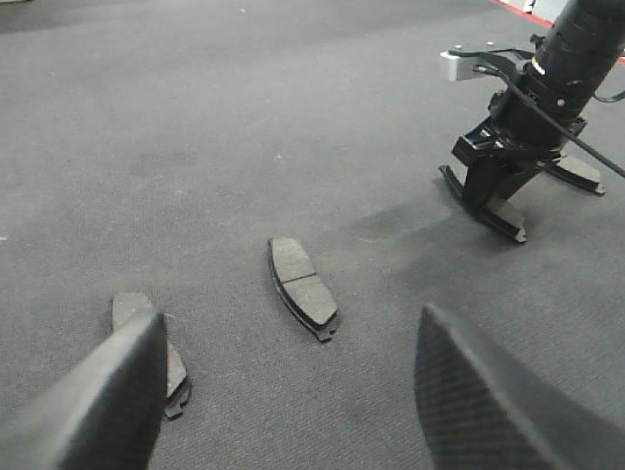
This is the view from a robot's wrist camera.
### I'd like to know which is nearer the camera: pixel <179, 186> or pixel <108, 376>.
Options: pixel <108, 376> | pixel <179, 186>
pixel <108, 376>

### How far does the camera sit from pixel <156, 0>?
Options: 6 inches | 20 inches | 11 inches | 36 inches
36 inches

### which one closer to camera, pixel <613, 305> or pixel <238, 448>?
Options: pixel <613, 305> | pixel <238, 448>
pixel <238, 448>

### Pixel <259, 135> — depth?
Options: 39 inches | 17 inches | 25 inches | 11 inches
25 inches

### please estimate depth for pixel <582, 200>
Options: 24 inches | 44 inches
24 inches

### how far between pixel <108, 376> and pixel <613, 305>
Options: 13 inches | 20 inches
20 inches

